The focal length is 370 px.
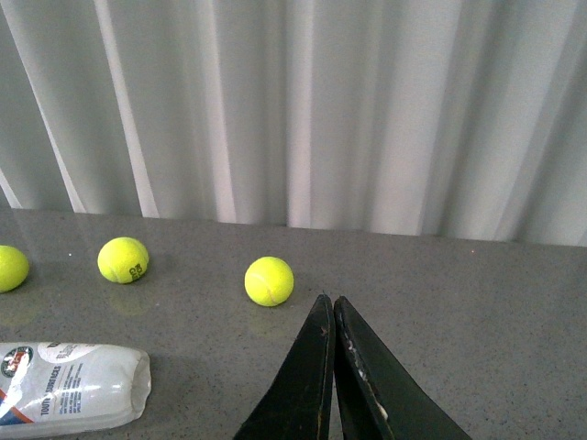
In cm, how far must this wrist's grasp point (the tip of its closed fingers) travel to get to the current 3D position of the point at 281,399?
3.9

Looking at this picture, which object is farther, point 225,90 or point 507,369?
point 225,90

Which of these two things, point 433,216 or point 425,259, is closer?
point 425,259

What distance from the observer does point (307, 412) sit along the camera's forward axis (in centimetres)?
6.1

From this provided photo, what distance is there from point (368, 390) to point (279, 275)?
1.400 ft

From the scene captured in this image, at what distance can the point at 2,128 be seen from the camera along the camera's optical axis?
0.667 metres

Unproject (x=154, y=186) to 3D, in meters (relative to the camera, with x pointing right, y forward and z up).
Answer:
(-0.263, 0.689, 0.072)

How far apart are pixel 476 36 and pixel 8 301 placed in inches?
30.61

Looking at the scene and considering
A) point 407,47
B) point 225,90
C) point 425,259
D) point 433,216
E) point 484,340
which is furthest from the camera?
point 433,216

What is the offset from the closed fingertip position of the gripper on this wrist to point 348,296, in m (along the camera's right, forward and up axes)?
(0.071, 0.433, -0.083)

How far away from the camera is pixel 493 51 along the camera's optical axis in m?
0.539

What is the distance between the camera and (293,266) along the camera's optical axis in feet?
1.963

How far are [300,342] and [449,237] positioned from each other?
671 millimetres

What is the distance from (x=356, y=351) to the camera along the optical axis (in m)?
0.076

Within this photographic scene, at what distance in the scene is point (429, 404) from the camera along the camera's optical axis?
6.3 centimetres

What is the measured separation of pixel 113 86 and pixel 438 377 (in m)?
0.648

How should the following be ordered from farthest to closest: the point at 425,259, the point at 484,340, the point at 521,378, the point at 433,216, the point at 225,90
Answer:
1. the point at 433,216
2. the point at 425,259
3. the point at 225,90
4. the point at 484,340
5. the point at 521,378

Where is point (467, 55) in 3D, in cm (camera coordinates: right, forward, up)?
(25.9, 54.1, 25.3)

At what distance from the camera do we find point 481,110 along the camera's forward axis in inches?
23.11

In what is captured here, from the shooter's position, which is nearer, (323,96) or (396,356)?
(396,356)

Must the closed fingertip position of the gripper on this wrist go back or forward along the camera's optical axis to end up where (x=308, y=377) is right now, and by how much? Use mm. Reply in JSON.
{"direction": "back", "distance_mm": 32}

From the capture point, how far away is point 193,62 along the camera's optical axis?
583mm

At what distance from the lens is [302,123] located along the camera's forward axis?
0.597 meters

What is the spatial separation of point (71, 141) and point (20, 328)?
343mm

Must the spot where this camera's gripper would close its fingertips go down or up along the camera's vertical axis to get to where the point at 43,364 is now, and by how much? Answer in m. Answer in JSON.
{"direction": "down", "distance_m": 0.106}

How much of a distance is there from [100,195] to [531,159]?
2.614 feet

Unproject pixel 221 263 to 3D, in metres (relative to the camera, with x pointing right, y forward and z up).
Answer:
(-0.119, 0.603, -0.064)
